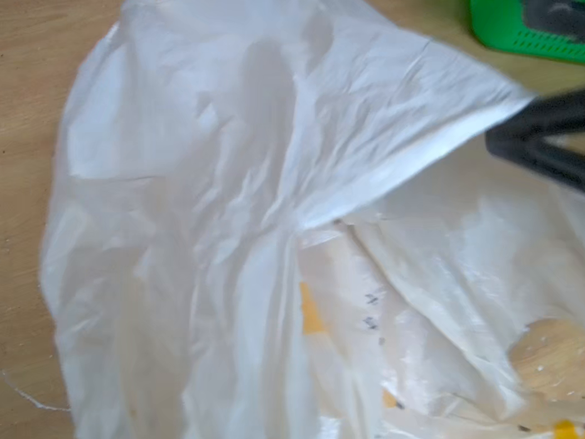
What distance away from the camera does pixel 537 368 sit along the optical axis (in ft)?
0.999

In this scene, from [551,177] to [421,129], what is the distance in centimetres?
4.0

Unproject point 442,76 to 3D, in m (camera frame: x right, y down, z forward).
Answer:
(0.048, -0.043, 0.130)

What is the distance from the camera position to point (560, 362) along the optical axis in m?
0.308

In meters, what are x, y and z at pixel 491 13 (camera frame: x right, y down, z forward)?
(0.195, -0.191, 0.409)

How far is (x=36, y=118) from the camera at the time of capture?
34.1 cm

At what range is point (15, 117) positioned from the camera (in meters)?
0.339

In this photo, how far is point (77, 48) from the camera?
1.254ft

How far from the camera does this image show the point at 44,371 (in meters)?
0.254

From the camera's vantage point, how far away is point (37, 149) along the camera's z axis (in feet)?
1.075

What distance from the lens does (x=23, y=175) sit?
316 millimetres

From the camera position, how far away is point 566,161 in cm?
11.4

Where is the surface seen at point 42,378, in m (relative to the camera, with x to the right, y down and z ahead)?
(-0.184, 0.110, 0.252)
